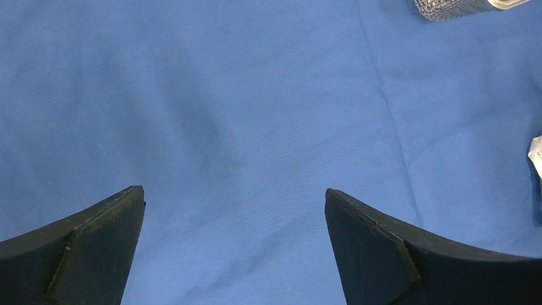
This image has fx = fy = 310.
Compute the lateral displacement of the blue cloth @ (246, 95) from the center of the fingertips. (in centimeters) right by 0.9
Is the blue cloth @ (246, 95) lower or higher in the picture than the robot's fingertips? higher
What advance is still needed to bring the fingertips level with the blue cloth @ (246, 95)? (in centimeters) 12.1
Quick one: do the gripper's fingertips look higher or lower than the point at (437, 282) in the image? higher
